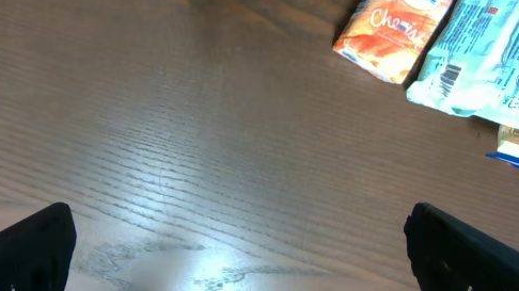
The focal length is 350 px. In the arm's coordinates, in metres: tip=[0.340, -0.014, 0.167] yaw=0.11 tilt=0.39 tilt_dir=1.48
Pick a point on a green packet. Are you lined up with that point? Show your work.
Green packet: pixel (473, 78)
Where the gripper would land: (217, 128)
Error right in the picture ~ 0.181 m
Error up in the picture ~ 0.041 m
Picture right, in the arm's axes = (cos(yaw), sin(yaw)) = (cos(0.11), sin(0.11)) = (0.994, 0.110)
Picture up, in the arm's axes = (-sin(yaw), cos(yaw)) = (-0.110, 0.994)
Move = error right * picture right + error up * picture up = 0.181 * (0.994, 0.110) + 0.041 * (-0.110, 0.994) = (0.175, 0.061) m
New position = tip + move = (0.340, -0.014) + (0.175, 0.061) = (0.515, 0.047) m
Length of the move = sqrt(0.175**2 + 0.061**2) = 0.185 m
Lined up (within 0.02 m)? 0.185 >= 0.02, so no
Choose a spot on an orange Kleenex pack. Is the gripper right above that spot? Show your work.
Orange Kleenex pack: pixel (404, 4)
Where the gripper would land: (217, 128)
Error right in the picture ~ 0.129 m
Error up in the picture ~ 0.091 m
Picture right, in the arm's axes = (cos(yaw), sin(yaw)) = (cos(0.11), sin(0.11)) = (0.994, 0.110)
Picture up, in the arm's axes = (-sin(yaw), cos(yaw)) = (-0.110, 0.994)
Move = error right * picture right + error up * picture up = 0.129 * (0.994, 0.110) + 0.091 * (-0.110, 0.994) = (0.118, 0.105) m
New position = tip + move = (0.340, -0.014) + (0.118, 0.105) = (0.458, 0.091) m
Length of the move = sqrt(0.118**2 + 0.105**2) = 0.158 m
Lined up (within 0.02 m)? 0.158 >= 0.02, so no
